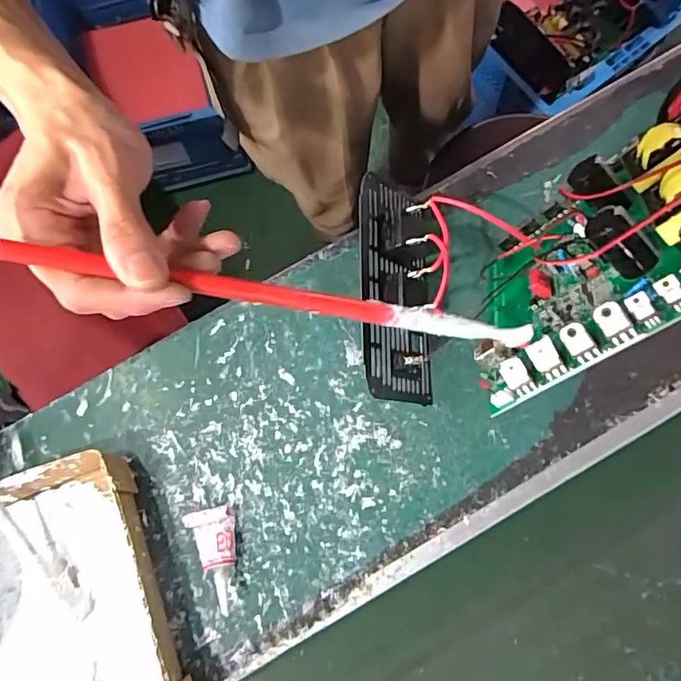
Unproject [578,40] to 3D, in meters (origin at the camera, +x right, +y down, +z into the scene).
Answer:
(0.474, -0.596, 1.041)

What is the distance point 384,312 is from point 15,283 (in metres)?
1.013

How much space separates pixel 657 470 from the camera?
0.436 meters

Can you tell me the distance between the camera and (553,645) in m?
0.411

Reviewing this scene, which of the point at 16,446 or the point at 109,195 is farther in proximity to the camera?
the point at 16,446

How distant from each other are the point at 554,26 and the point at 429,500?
103.2cm

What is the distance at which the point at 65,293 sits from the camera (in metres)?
0.228

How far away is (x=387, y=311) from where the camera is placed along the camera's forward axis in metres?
0.275

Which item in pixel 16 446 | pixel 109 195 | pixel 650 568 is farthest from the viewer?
pixel 16 446

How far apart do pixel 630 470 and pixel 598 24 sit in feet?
3.408

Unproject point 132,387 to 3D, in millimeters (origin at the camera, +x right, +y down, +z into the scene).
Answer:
(-187, 43, 476)

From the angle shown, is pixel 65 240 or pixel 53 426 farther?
pixel 53 426

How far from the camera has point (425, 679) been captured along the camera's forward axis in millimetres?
413

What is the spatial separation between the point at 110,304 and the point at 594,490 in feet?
1.324

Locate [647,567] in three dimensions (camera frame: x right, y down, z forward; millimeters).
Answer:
(251, 185, 414)

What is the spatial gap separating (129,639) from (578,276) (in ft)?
1.443

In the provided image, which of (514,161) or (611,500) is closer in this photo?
(611,500)

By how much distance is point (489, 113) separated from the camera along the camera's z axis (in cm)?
108.9

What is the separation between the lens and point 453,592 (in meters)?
0.429

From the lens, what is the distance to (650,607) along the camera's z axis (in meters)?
0.411

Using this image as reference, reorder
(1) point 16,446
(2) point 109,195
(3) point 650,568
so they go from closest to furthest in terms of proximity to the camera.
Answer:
(2) point 109,195 → (3) point 650,568 → (1) point 16,446

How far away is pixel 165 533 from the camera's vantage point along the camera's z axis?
0.442m

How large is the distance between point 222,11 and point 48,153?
0.228 metres
